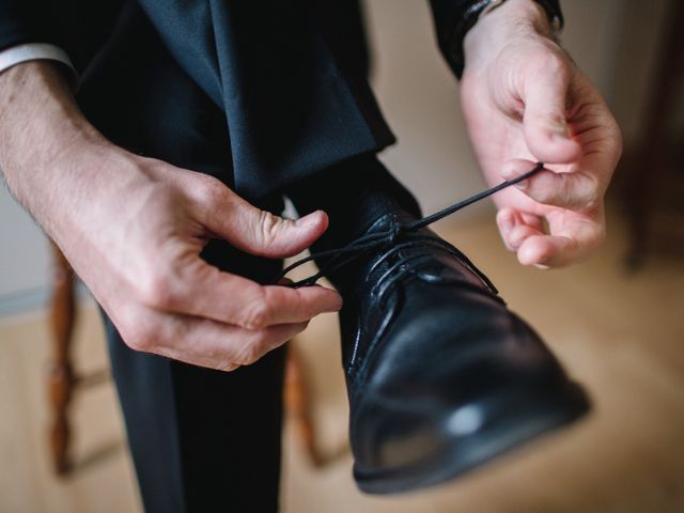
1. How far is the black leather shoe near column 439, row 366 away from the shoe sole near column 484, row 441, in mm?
It's about 48 mm.
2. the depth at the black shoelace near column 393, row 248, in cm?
That's 50 cm.
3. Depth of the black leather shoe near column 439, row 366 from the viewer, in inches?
Approximately 18 in.
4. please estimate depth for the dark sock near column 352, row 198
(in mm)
The camera is 544 mm from the dark sock near column 352, row 198.
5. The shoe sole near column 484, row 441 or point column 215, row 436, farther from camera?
I'd go with point column 215, row 436.
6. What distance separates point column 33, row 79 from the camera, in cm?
I'd say 53 cm.
